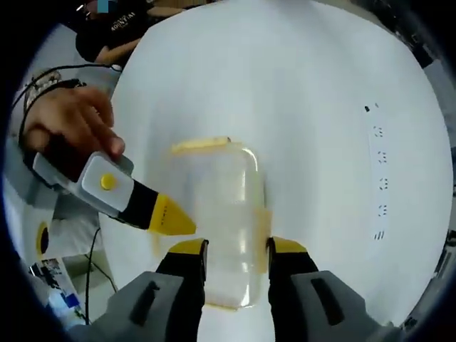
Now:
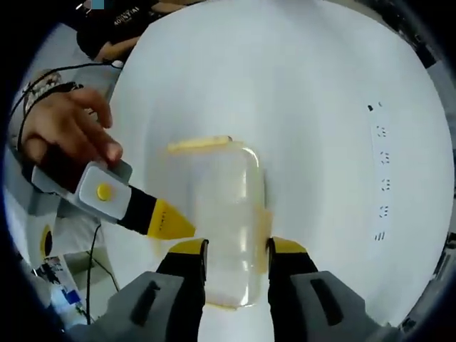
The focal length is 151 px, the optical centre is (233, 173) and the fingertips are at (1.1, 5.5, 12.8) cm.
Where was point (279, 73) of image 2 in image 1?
[276, 75]
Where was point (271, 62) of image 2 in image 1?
[267, 65]
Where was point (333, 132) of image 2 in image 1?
[329, 134]
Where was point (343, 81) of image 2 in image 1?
[339, 83]
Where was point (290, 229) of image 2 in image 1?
[289, 228]
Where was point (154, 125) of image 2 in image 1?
[155, 126]
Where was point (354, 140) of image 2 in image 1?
[350, 142]
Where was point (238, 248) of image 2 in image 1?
[237, 249]
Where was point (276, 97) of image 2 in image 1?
[272, 100]
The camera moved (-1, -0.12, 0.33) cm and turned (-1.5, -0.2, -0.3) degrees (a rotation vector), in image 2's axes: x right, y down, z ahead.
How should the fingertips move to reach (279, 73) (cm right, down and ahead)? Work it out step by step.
Same point in image 1: (276, 75)
Lens distortion: too large to triangulate
Depth ≈ 18.8 cm
Right of the camera ≈ 7.1 cm
Down from the camera ≈ -15.6 cm
From the fingertips = (right, down, depth) − fingertips = (7.1, -15.6, 18.8) − (1.1, 5.5, 12.8) = (6.0, -21.1, 6.0) cm
If I closed now, would that point be between the fingertips? no
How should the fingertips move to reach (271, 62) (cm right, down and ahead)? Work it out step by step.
Same point in image 1: (267, 65)
Lens distortion: too large to triangulate
Depth ≈ 19.1 cm
Right of the camera ≈ 6.1 cm
Down from the camera ≈ -18.1 cm
From the fingertips = (right, down, depth) − fingertips = (6.1, -18.1, 19.1) − (1.1, 5.5, 12.8) = (5.0, -23.6, 6.3) cm
If I closed now, would that point be between the fingertips? no
